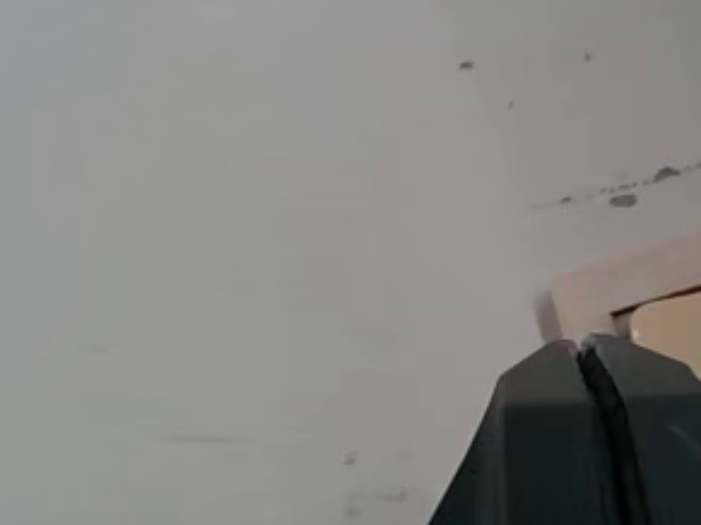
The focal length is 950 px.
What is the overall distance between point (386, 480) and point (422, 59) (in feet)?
0.24

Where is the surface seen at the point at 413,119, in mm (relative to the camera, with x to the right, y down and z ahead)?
(11, -25, 165)

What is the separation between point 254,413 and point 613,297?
0.194ft

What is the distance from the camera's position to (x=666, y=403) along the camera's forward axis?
0.247 feet

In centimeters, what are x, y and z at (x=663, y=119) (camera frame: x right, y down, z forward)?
(5.2, -2.4, 15.2)

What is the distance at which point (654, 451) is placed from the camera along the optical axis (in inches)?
2.78

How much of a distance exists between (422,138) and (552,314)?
39 millimetres

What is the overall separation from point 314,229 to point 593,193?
4.7cm

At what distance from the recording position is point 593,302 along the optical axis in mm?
144

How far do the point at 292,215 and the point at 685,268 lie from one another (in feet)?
0.22

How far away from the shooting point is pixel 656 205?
147 mm

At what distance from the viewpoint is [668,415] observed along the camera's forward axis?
0.07 metres

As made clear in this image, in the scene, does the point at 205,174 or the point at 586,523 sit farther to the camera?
the point at 205,174

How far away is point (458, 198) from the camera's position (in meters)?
0.16

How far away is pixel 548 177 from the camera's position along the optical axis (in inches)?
6.06

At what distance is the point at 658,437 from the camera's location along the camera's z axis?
0.07m

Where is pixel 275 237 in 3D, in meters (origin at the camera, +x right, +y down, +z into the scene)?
(-0.012, -0.004, 0.163)

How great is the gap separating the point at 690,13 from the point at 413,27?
4.9 cm

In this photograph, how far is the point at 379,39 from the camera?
0.17 meters
